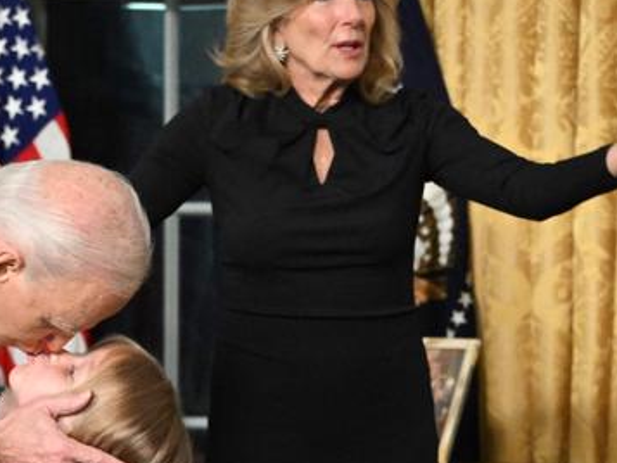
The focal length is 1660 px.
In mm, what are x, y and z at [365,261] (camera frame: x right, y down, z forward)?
(108, 57, 3158)

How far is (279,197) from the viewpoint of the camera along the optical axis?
10.4ft

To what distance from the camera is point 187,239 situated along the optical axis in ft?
15.7

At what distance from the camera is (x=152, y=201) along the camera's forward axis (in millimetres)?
3283

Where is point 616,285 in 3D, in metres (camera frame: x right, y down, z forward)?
(0.76, 0.14, 4.18)

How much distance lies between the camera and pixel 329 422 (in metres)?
3.15

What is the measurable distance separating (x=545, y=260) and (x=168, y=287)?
1145mm

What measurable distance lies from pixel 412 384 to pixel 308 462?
25 cm

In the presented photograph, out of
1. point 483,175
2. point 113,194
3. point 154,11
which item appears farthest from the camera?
point 154,11

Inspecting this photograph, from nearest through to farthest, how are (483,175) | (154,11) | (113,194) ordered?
(113,194), (483,175), (154,11)

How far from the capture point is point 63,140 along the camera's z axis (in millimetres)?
4490

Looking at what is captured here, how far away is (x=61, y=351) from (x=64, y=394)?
0.37ft

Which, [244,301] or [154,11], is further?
[154,11]

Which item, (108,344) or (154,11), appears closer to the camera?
(108,344)

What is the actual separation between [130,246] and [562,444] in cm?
233

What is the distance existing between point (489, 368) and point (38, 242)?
7.71 feet

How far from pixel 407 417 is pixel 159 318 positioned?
5.68 ft

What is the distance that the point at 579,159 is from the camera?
305 centimetres

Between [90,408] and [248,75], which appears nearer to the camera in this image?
[90,408]

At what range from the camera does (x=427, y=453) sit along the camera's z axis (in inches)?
125

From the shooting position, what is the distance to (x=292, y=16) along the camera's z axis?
3295 mm

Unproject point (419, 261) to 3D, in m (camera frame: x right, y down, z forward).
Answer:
(0.28, 0.08, 4.24)

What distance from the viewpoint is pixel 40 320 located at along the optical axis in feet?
7.15
